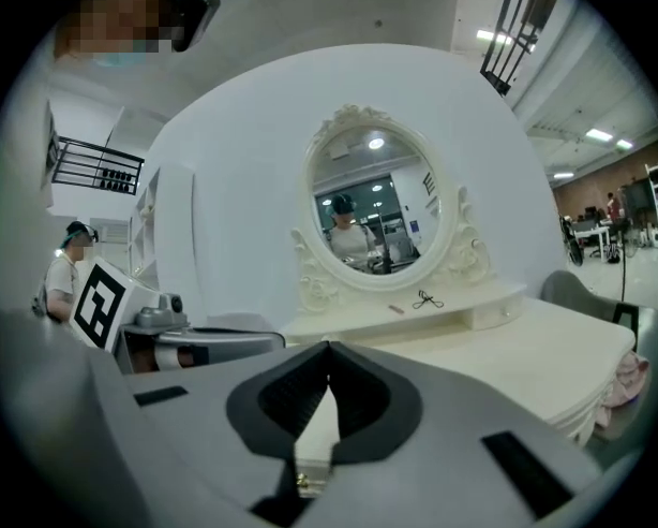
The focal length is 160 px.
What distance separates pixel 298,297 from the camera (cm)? 63.8
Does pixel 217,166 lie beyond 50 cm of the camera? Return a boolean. true
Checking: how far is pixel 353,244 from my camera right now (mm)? 562
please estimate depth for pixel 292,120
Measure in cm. 62.2
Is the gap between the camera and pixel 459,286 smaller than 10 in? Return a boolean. false
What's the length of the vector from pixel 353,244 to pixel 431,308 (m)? 0.322
